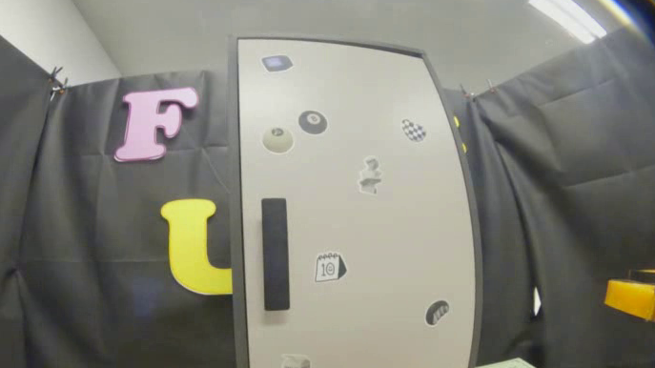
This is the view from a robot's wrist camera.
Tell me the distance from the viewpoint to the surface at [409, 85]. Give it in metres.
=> 0.573 m from the camera.
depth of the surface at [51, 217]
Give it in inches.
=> The camera is 27.8 in from the surface at [51, 217].
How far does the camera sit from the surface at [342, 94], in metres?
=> 0.517 m from the camera.
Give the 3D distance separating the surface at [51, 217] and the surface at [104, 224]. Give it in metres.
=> Just about 0.217 m.
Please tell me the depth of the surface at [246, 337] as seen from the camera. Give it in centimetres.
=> Depth: 36.6 cm.
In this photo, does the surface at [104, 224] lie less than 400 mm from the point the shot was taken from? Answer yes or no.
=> No.
